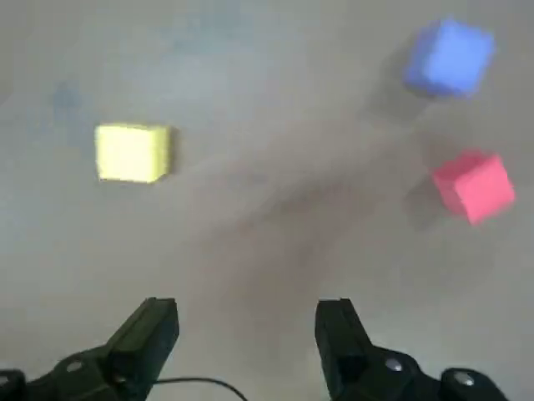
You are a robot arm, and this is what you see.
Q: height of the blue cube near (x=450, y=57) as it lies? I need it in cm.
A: It's 6.3 cm tall.
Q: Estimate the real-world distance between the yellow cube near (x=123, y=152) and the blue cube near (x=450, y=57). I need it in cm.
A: roughly 37.7 cm
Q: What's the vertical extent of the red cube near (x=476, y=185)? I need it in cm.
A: I'd say 6.1 cm.
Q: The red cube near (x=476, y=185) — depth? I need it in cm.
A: It's about 39.0 cm away.
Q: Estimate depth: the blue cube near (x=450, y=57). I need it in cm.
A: I'd say 34.4 cm.
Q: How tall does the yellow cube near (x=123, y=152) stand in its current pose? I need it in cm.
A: I'd say 5.8 cm.
